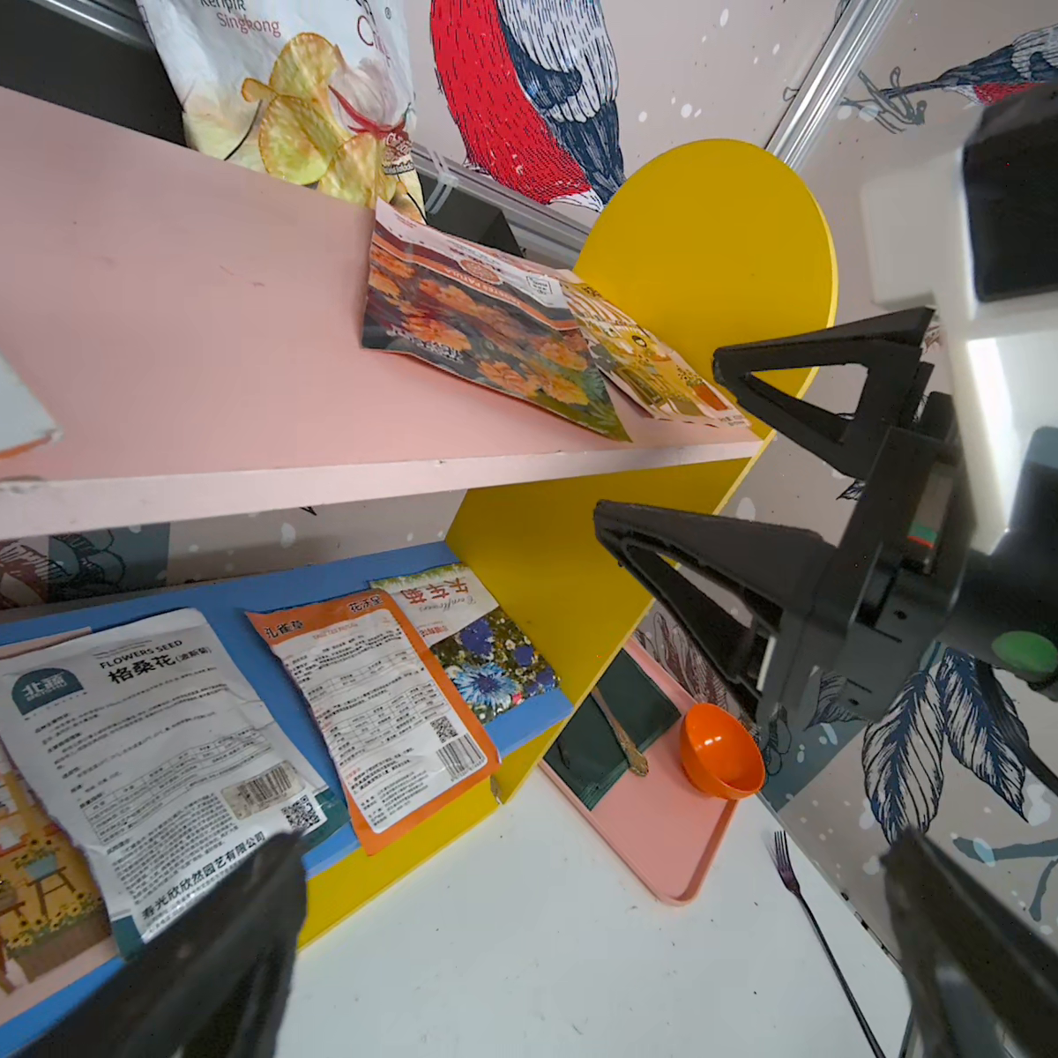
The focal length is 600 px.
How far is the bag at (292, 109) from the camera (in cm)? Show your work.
Physical size ≈ 12.4 cm
Opposite edges: (183, 109), (413, 109)
Size in the image = 413 − 183 = 230 px
Distance = focal length × physical size ÷ size in the image = 600 × 12.4 ÷ 230 = 32.3 cm
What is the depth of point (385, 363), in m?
0.20
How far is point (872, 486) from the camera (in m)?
0.16
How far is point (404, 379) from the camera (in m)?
0.20
